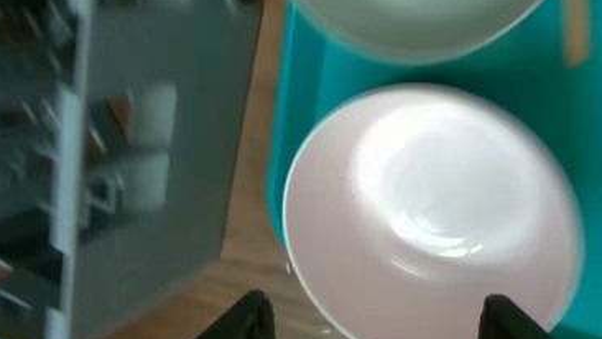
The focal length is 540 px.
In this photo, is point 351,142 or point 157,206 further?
point 157,206

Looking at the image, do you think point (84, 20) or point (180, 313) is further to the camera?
point (180, 313)

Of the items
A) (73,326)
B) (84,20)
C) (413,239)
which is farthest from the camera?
(413,239)

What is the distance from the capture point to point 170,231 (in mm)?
274

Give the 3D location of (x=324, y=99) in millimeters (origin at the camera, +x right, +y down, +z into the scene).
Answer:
(12, -35, 264)

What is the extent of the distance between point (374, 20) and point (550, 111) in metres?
0.085

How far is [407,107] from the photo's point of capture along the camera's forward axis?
22.0 centimetres

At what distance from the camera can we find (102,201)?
0.227 meters

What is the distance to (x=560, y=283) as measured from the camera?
191mm

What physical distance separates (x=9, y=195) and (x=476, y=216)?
0.217 meters

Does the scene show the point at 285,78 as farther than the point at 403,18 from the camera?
Yes

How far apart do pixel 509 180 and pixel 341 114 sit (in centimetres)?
8.3

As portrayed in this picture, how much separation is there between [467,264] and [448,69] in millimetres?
93

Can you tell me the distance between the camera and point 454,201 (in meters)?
0.246

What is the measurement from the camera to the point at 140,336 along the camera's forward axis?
377 mm

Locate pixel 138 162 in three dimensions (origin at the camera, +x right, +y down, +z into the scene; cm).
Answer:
(-6.7, -0.4, 23.8)

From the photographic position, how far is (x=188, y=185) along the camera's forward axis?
0.273m

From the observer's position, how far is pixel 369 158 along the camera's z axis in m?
0.250

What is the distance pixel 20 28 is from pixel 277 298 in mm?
214

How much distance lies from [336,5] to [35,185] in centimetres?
17.3

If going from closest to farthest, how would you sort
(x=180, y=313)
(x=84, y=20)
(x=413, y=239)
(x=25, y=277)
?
(x=84, y=20), (x=413, y=239), (x=25, y=277), (x=180, y=313)

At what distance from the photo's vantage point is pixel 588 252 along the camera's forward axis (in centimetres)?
22.7

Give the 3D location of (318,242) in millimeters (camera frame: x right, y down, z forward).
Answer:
(9, 33, 250)
